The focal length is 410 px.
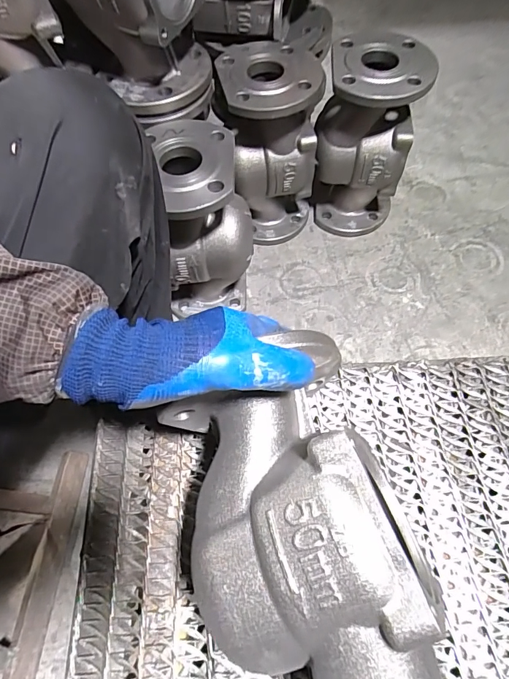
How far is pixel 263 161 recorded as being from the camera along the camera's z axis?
634 mm

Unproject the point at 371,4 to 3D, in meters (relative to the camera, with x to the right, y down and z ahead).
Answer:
(0.312, -0.889, 1.091)

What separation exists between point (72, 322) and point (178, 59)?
1.552 ft

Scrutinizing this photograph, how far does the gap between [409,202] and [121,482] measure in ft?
2.33

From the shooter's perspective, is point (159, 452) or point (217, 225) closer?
point (159, 452)

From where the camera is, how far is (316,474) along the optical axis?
0.25 meters

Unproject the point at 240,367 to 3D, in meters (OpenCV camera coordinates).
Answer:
(-0.009, 0.017, 0.249)

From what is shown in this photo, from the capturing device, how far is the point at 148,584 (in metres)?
0.36

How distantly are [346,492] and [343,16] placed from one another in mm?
1314

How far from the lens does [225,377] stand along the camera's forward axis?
9.74 inches

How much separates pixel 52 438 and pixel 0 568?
176 millimetres

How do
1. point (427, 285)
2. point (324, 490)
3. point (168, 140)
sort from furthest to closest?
point (427, 285) > point (168, 140) > point (324, 490)

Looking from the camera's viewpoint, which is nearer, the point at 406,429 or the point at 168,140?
the point at 406,429

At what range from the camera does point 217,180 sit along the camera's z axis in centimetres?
47.3

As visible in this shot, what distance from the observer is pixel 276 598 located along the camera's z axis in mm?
237

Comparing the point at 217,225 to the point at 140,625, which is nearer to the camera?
the point at 140,625

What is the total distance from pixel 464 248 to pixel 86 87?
0.68m

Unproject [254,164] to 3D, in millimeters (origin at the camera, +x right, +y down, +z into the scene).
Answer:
(0, -270, 634)

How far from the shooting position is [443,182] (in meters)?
0.81

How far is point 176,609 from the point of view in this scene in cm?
35.1

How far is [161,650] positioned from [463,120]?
1.05m

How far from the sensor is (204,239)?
21.71 inches

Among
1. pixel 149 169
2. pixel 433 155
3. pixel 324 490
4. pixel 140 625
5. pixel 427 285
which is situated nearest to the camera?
pixel 324 490
